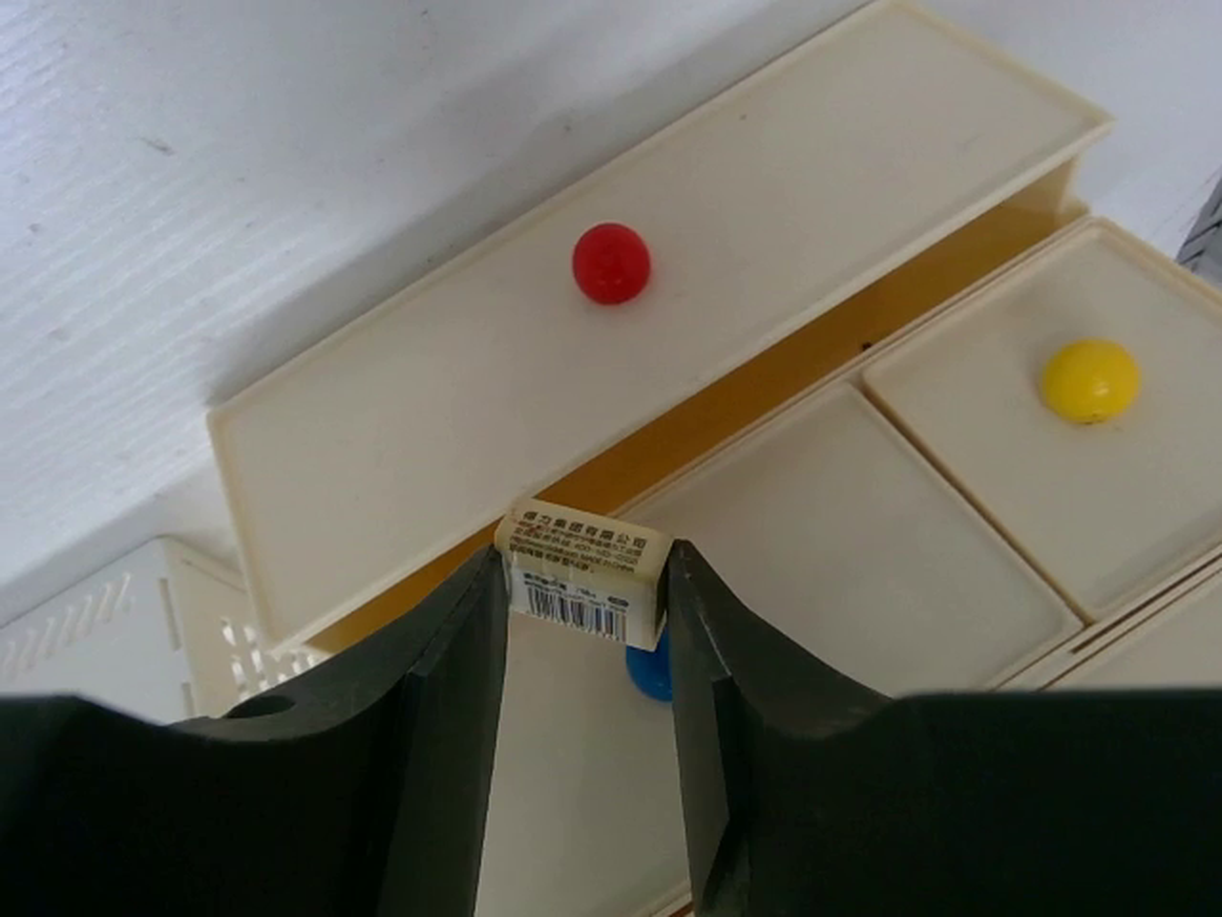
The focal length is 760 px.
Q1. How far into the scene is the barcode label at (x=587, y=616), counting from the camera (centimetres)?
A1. 14.1 centimetres

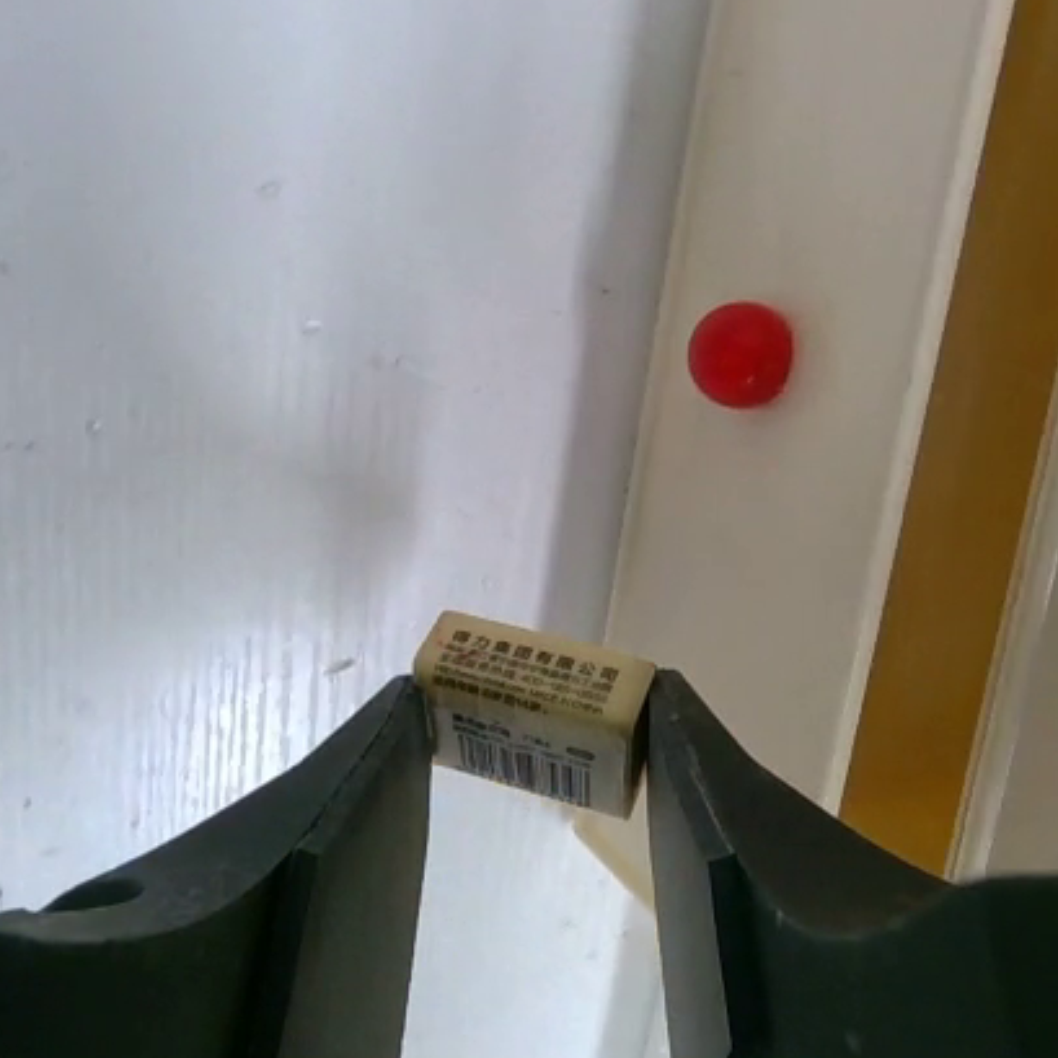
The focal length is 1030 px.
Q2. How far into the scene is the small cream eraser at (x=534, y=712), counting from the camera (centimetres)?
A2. 13.2 centimetres

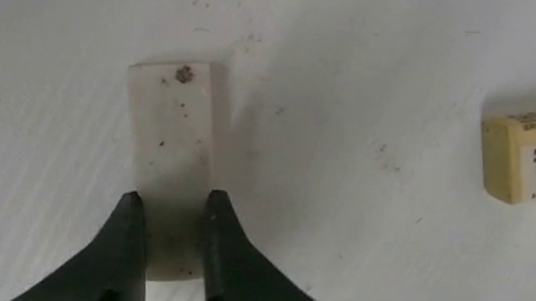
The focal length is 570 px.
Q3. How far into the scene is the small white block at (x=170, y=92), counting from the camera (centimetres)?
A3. 14.3 centimetres

